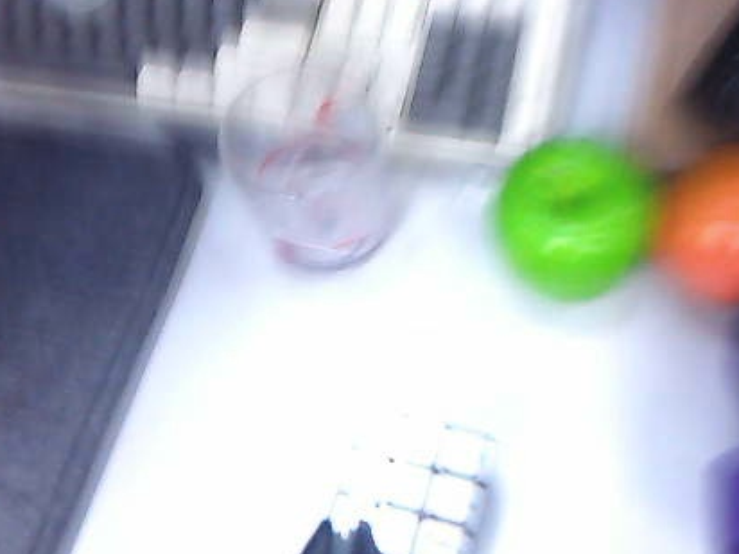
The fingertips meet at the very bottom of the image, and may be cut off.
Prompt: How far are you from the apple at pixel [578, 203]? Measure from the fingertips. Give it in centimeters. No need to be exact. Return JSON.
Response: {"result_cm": 30}

